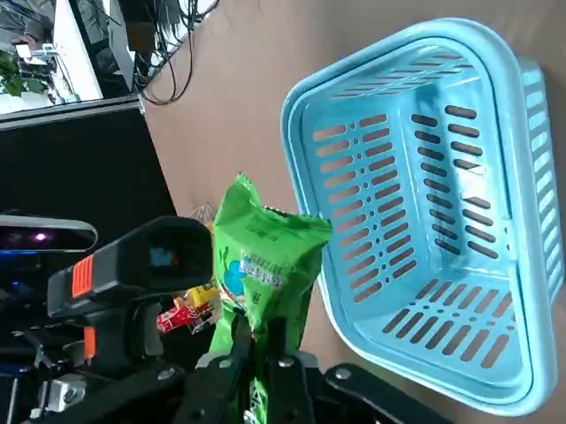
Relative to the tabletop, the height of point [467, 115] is 0 mm.
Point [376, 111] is 48 mm above the tabletop.
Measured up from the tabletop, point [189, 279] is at 362 mm.
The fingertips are 356 mm off the tabletop.
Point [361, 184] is 95 mm above the tabletop.
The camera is 418 mm above the tabletop.
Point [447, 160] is 0 mm above the tabletop.
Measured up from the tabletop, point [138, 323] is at 395 mm.
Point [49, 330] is 438 mm above the tabletop.
